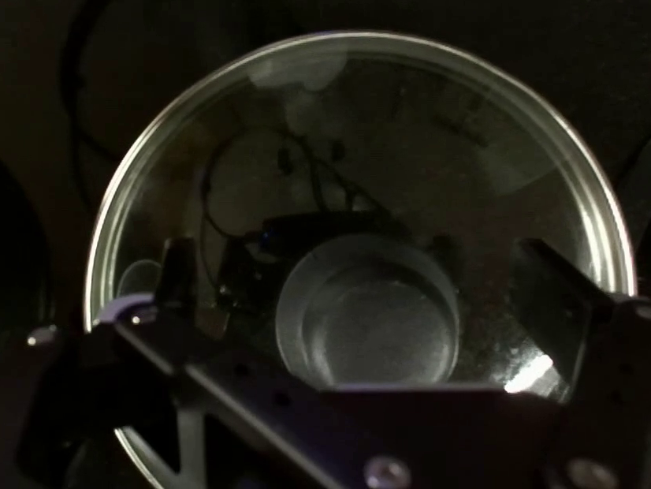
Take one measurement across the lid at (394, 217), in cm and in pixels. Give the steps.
True size ≈ 18.0 cm
Edge pixels: (131, 149), (634, 280)
Size in pixels = √((634 - 131)² + (280 - 149)²) = 520 px
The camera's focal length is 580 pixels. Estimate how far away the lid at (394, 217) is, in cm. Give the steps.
Distance from the camera = focal length × true size / size in pixels = 580 × 18.0 / 520 = 20.1 cm
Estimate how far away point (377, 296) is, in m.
0.159
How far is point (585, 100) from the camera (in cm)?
21.3
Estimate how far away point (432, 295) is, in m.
0.160
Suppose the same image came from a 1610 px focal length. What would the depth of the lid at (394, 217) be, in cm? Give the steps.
Distance from the camera = focal length × true size / size in pixels = 1610 × 18.0 / 520 = 55.7 cm
